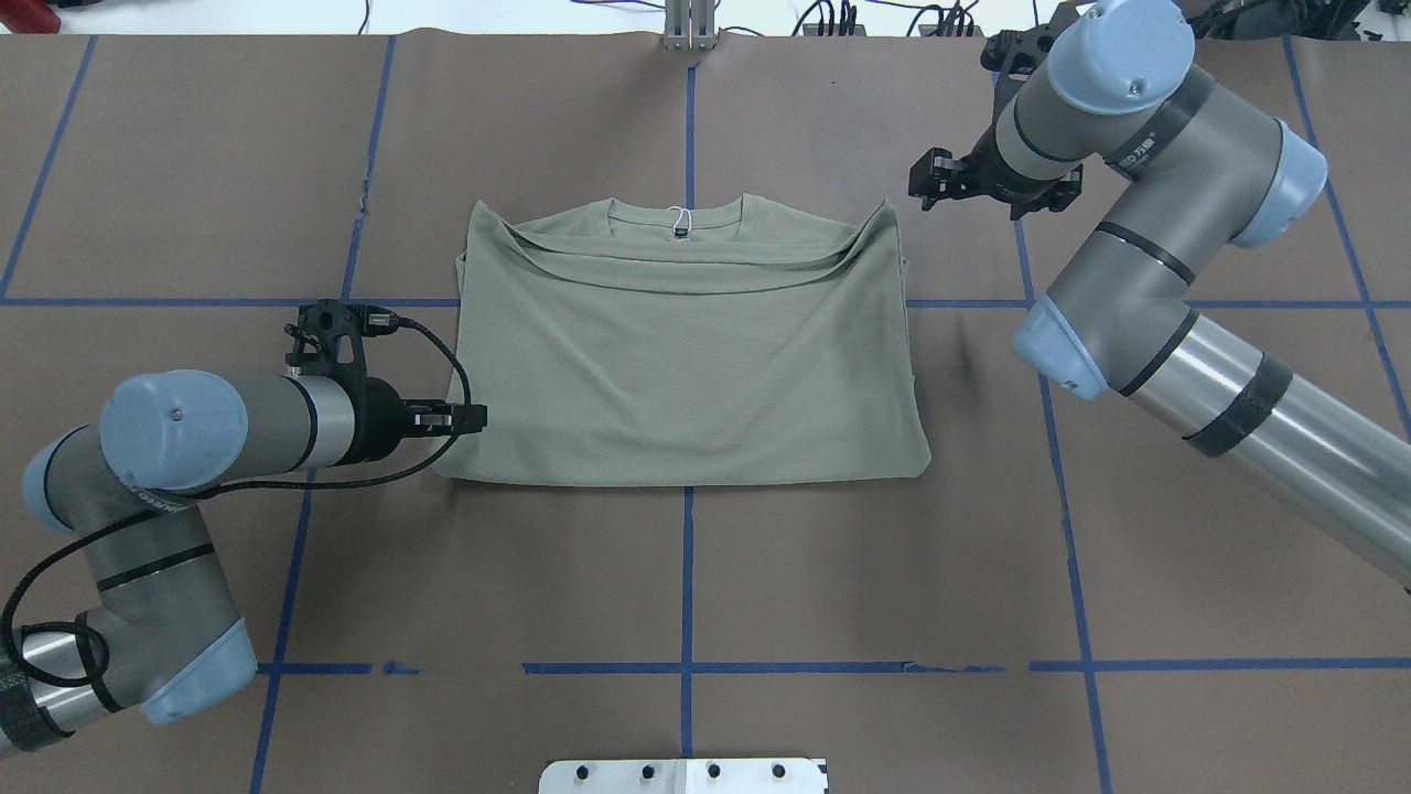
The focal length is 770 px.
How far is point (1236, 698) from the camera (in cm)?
75.8
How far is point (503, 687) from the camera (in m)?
0.749
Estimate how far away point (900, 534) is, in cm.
80.7
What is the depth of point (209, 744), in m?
0.730
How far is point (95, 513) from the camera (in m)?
0.529
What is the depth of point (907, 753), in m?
0.733
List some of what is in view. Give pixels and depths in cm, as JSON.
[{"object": "aluminium frame post", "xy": [689, 24], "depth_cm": 99.1}, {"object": "red cylinder bottle", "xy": [21, 17], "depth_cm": 112.2}]
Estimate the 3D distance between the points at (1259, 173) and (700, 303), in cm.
53.7
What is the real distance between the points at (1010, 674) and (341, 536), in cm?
68.9
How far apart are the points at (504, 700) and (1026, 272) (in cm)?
74.5
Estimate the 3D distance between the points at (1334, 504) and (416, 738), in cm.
76.2
